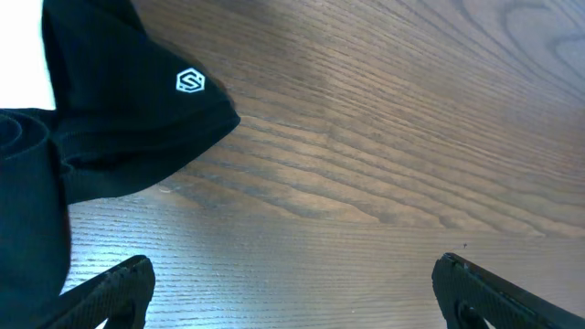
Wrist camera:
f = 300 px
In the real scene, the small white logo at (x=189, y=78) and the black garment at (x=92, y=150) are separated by 0.07 m, point to point.
